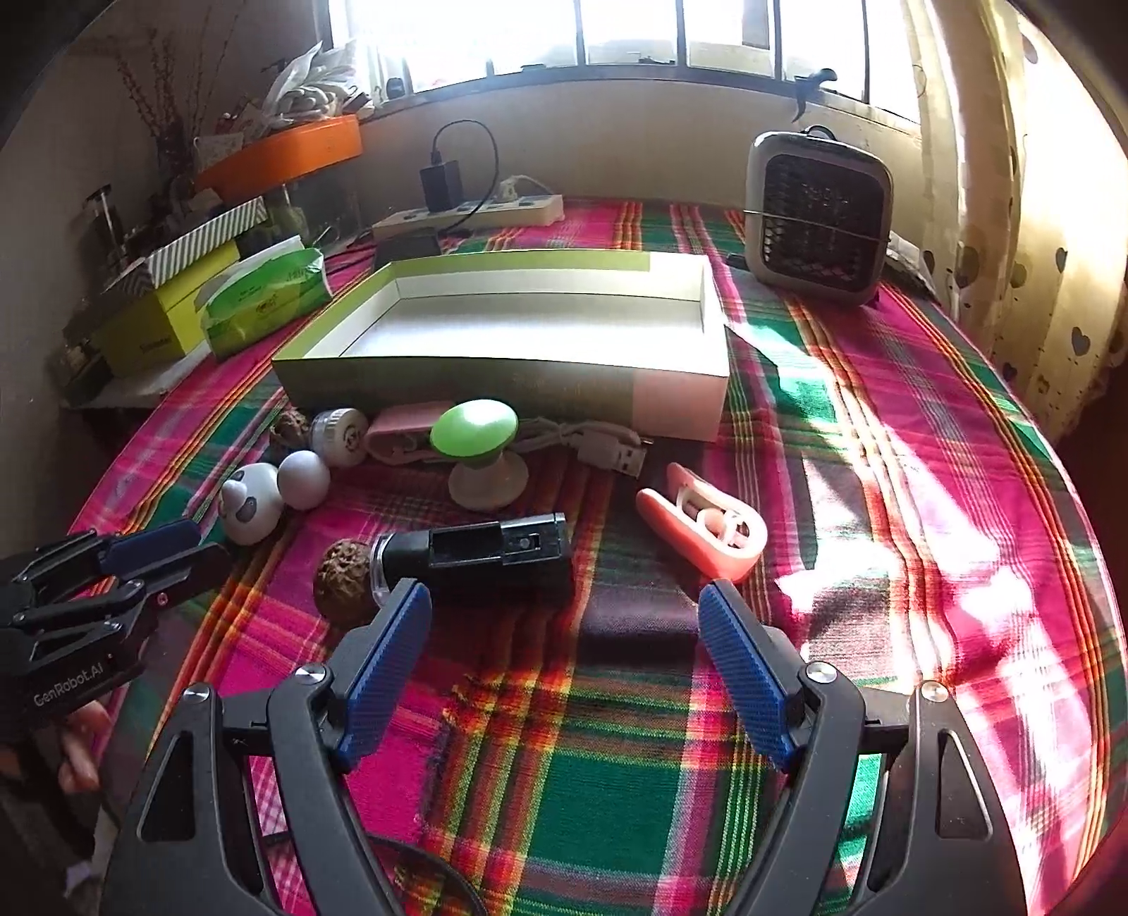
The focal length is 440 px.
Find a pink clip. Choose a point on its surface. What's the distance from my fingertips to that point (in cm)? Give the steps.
Where the fingertips would meet: pixel (564, 592), depth ≈ 12.9 cm
Pink clip: pixel (710, 513), depth ≈ 14.5 cm
Ahead = object depth − fingertip depth = 14.5 − 12.9 = 1.6 cm
Right of the fingertips ≈ 5.1 cm
Down from the fingertips ≈ -2.2 cm
Straight-line distance = √(ahead² + right² + down²) = √(1.6² + 5.1² + (-2.2)²) = 5.8 cm
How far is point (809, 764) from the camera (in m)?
0.05
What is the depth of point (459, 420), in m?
0.16
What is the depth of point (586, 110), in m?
0.46
